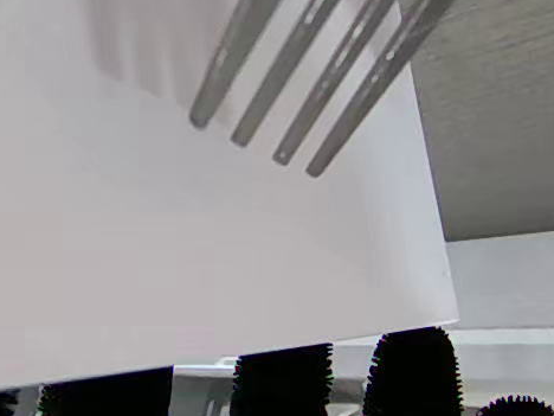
Estimate the distance from the camera to the point at (448, 141). -> 27.9 centimeters
Give me the depth of the point at (490, 340). -> 38.3 centimeters
which is nearer, the point at (480, 272) or the point at (456, 82) -> the point at (456, 82)
distance camera the point at (452, 128) -> 26.6 centimeters
Please report the distance between the lens and the point at (494, 148). -> 28.5 centimeters
